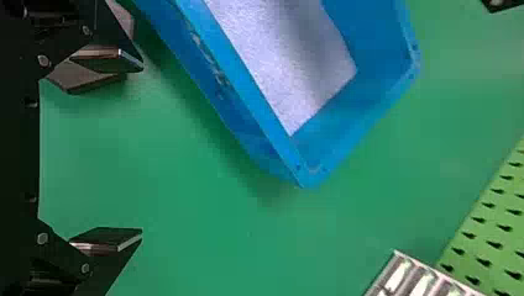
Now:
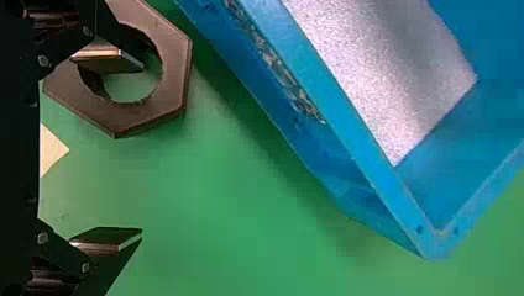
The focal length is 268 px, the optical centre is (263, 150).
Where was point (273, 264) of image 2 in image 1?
[201, 205]
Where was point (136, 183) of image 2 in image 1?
[82, 136]
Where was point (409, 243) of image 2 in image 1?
[292, 177]
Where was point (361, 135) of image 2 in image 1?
[258, 99]
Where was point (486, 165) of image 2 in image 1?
[347, 127]
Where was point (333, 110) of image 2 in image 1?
[238, 80]
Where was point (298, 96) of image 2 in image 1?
[219, 71]
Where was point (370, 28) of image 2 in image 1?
[279, 22]
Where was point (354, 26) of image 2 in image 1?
[267, 19]
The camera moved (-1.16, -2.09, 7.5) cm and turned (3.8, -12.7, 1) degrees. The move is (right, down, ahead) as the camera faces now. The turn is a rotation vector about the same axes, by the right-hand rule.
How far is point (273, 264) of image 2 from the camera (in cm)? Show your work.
Same point in image 1: (201, 205)
Lens distortion: small
Without the rotation = (201, 205) rotated by (-3.8, 12.7, -1) degrees = (262, 223)
Disparity in y = 223 - 264 = -41 px
Pixels from centre = 223 - 150 = 73 px
Depth = (focal length * move down - pixels from centre * move ahead) / disparity = (268 * (-2.09) - 73 * 7.5) / (-41) = (-560.12 - 547.5) / (-41) = -1107.62 / (-41) = 27.0 cm
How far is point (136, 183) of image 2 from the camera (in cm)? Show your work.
Same point in image 1: (82, 136)
Lens distortion: small
Without the rotation = (82, 136) rotated by (-3.8, 12.7, -1) degrees = (158, 157)
Disparity in y = 157 - 183 = -26 px
Pixels from centre = 157 - 150 = 7 px
Depth = (focal length * move down - pixels from centre * move ahead) / disparity = (268 * (-2.09) - 7 * 7.5) / (-26) = (-560.12 - 52.5) / (-26) = -612.62 / (-26) = 23.6 cm
